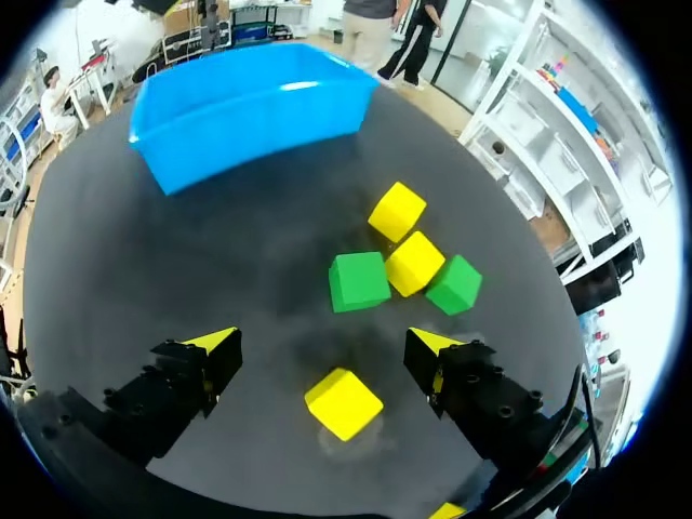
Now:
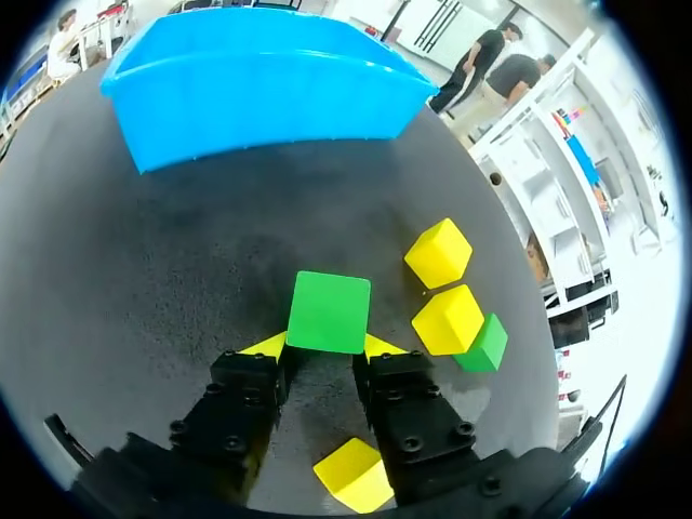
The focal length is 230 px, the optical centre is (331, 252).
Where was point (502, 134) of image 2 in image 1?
[496, 103]
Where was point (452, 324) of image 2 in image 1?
[408, 266]
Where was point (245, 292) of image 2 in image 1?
[249, 259]
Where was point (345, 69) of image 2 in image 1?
[294, 92]
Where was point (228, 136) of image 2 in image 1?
[225, 159]
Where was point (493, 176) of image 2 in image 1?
[496, 146]
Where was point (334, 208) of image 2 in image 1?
[308, 194]
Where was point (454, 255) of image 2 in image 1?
[403, 209]
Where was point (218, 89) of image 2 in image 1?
[210, 130]
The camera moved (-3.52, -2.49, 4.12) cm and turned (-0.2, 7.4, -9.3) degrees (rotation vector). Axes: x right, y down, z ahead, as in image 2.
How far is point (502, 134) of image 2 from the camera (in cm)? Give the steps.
Same point in image 1: (496, 103)
Lens distortion: too large to triangulate
Estimated depth ≈ 86.0 cm
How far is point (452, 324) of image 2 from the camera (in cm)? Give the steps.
Same point in image 1: (408, 266)
Lens distortion: too large to triangulate
Estimated depth ≈ 10.1 cm
